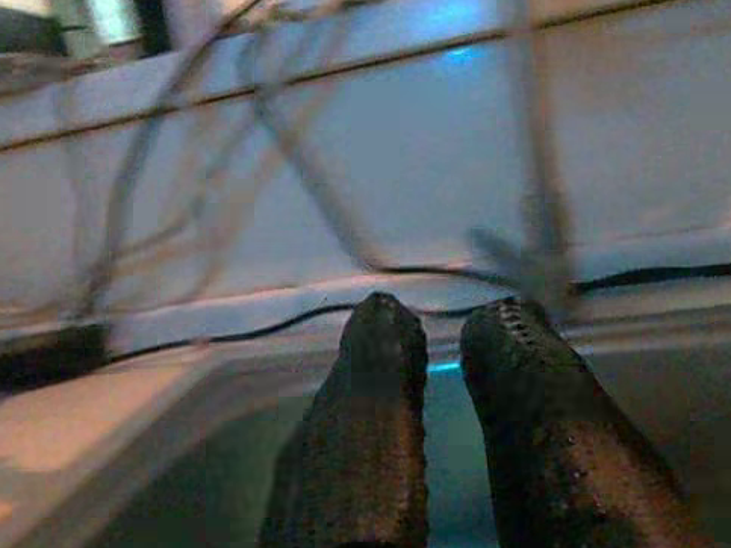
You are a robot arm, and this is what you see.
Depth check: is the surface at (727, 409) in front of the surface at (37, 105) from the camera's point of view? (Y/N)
Y
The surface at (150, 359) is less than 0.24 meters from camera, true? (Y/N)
N
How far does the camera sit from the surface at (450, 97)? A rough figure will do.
0.43 meters
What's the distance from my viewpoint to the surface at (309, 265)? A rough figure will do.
0.50 meters
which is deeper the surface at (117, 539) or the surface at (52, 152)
The surface at (52, 152)
